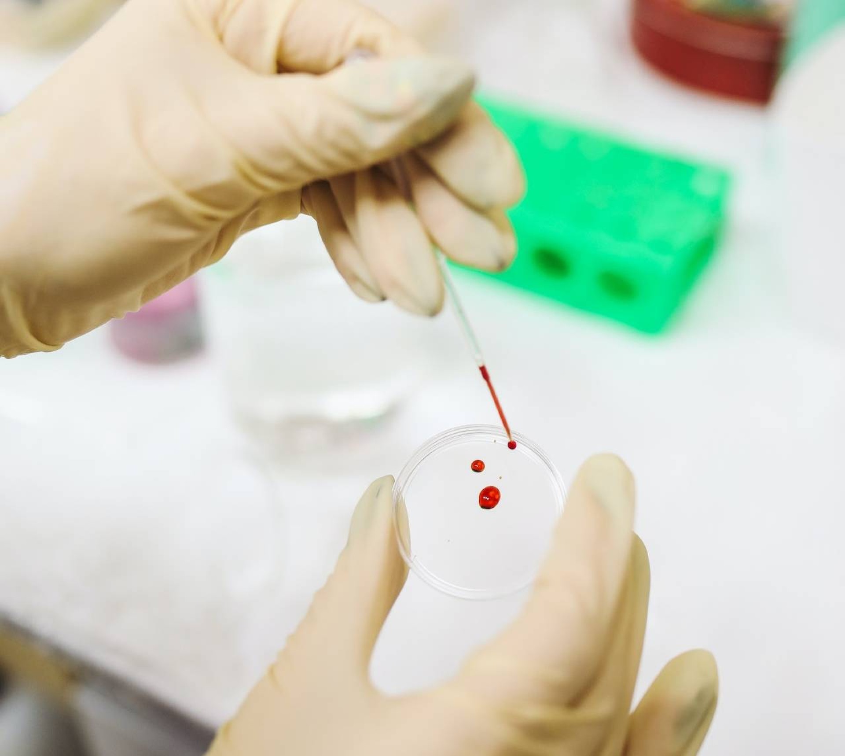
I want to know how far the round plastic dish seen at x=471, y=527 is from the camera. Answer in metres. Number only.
0.294

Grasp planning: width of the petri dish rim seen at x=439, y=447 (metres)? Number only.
0.037

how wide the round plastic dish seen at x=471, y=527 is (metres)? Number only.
0.038

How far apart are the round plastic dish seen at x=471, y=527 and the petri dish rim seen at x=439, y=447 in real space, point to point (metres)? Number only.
0.020

